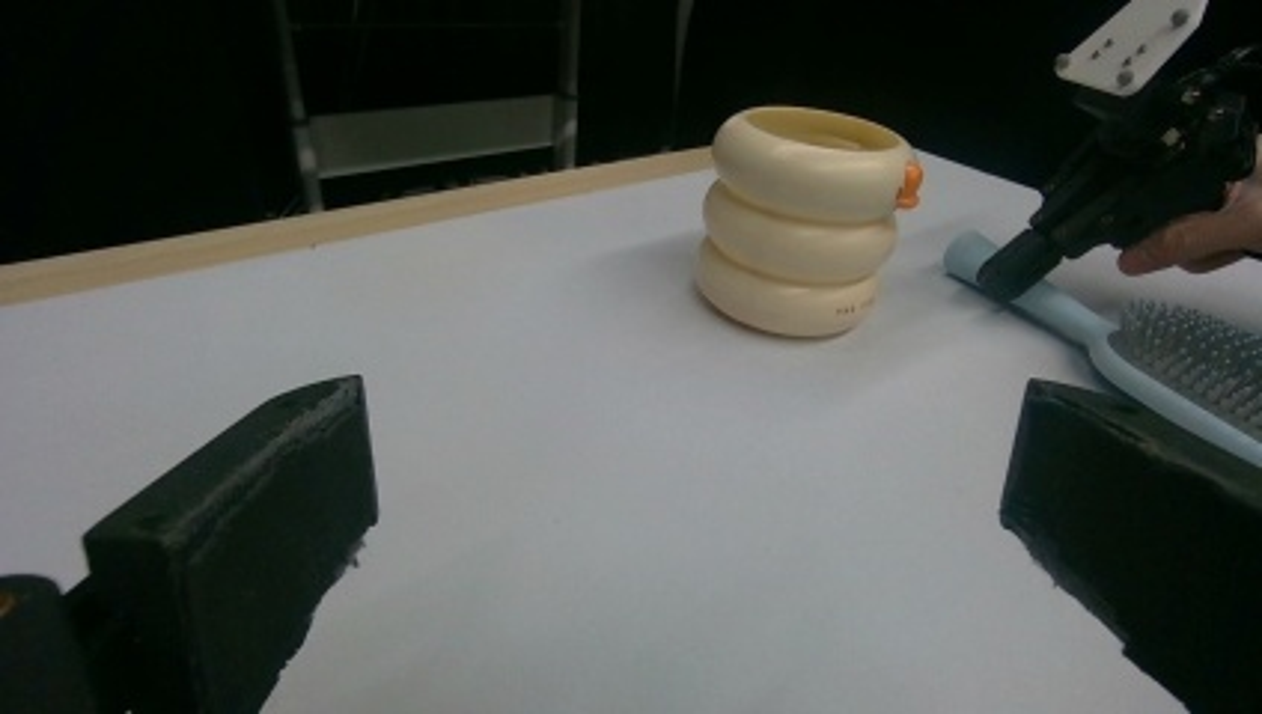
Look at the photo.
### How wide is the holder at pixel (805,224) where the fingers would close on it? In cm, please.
9.7 cm

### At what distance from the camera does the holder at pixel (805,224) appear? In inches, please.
11.9 in

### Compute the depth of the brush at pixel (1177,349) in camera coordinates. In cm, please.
32.3 cm

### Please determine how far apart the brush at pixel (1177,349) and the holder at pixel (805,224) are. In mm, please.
204 mm

